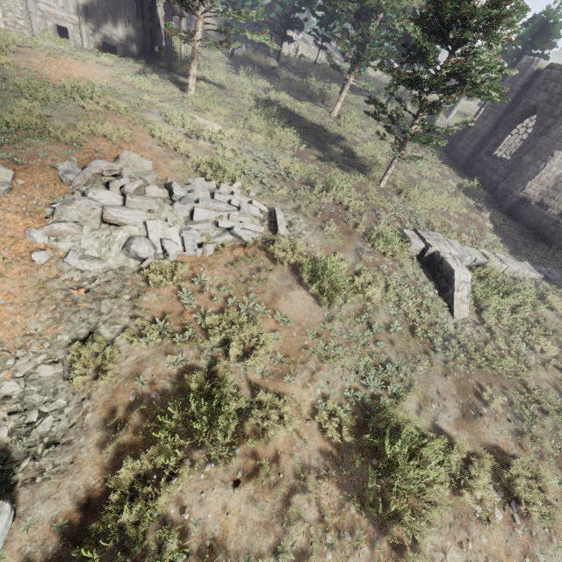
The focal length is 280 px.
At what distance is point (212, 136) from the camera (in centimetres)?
1163

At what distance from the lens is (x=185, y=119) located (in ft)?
37.3

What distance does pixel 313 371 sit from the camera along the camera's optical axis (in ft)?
19.2

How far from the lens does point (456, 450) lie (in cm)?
562

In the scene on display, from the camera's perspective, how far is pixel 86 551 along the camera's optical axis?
3.40m

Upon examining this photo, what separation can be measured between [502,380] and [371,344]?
3.83 meters

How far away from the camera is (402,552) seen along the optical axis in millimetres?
4379

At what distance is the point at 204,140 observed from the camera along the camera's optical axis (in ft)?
37.1

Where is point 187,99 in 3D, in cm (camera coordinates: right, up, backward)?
(-440, 853, -1322)

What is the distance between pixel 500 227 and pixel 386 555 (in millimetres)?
15640

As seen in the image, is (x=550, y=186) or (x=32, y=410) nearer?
(x=32, y=410)

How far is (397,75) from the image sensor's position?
33.8 ft

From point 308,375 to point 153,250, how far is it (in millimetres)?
4363

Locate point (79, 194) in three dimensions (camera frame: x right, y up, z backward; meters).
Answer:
(-4.88, 2.09, -6.80)

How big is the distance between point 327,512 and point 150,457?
282 centimetres

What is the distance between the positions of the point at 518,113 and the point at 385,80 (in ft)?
104

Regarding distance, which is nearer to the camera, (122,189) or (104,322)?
(104,322)

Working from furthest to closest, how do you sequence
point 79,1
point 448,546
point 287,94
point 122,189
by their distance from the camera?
point 287,94 → point 79,1 → point 122,189 → point 448,546

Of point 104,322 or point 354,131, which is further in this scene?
point 354,131

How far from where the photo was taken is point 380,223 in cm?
1045

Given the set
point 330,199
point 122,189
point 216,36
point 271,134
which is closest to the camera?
point 122,189

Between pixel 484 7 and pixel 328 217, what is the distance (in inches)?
330

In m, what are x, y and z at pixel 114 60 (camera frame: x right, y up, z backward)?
(-8.78, 11.65, -14.83)
